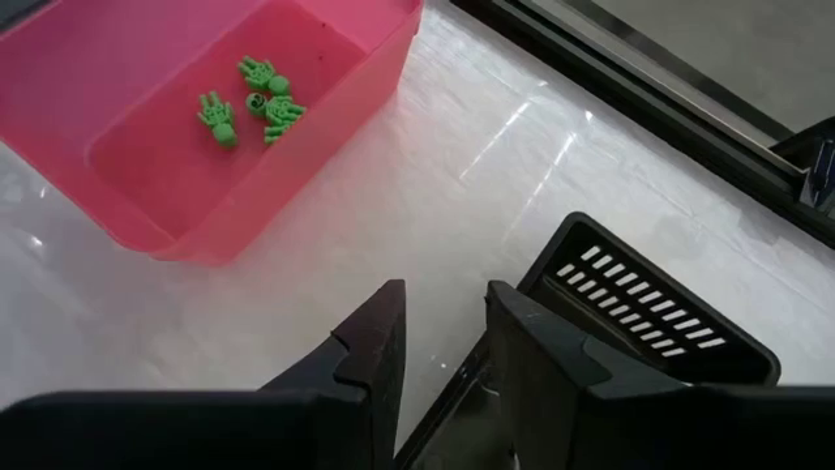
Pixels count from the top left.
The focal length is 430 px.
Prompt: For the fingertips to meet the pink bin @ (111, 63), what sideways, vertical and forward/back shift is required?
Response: Left: 172 millimetres, then up: 61 millimetres, then forward: 144 millimetres

